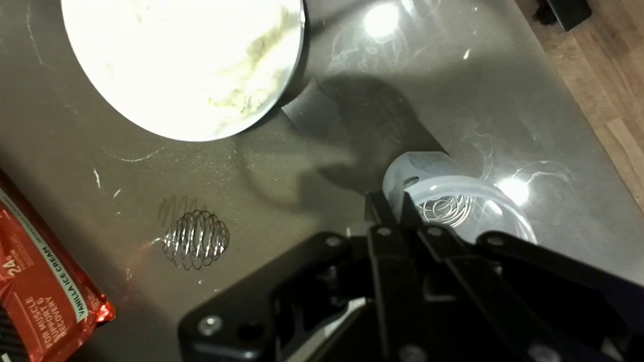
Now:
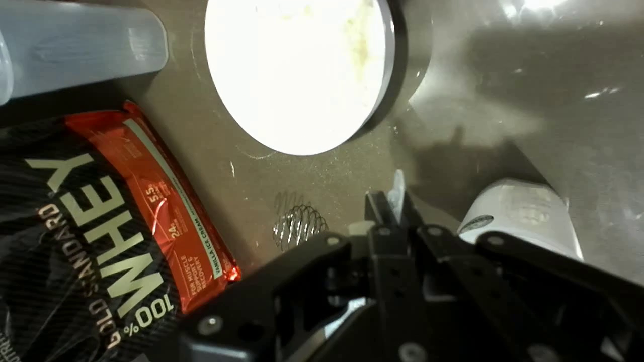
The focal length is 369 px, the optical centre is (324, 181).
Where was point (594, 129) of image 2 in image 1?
[477, 103]
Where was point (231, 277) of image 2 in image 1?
[100, 318]
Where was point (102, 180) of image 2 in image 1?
out of view
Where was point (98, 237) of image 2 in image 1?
out of view
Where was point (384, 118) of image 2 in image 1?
[288, 103]
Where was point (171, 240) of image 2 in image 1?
[9, 279]
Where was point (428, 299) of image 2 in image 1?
on the gripper
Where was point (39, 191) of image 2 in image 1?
out of view
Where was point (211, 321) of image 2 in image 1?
on the gripper
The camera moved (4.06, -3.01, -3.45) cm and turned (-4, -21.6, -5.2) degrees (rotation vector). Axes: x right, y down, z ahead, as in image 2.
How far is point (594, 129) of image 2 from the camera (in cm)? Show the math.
In image 1: (477, 103)
Lens distortion: small
Without the rotation = (477, 103) rotated by (4, 21.6, 5.2) degrees = (699, 74)
Parallax in x = 699 - 594 = 105 px
Pixels from centre = 699 - 324 = 375 px
Depth = (focal length * move right - pixels from centre * move ahead) / parallax = (369 * 4.06 - 375 * (-3.45)) / 105 = (1498.14 - (-1293.75)) / 105 = 2791.89 / 105 = 26.6 cm
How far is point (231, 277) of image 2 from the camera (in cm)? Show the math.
In image 1: (100, 318)
Lens distortion: small
Without the rotation = (100, 318) rotated by (4, 21.6, 5.2) degrees = (255, 261)
Parallax in x = 255 - 231 = 24 px
Pixels from centre = 255 - 324 = -69 px
Depth = (focal length * move right - pixels from centre * move ahead) / parallax = (369 * 4.06 - (-69) * (-3.45)) / 24 = (1498.14 - 238.05) / 24 = 1260.09 / 24 = 52.5 cm
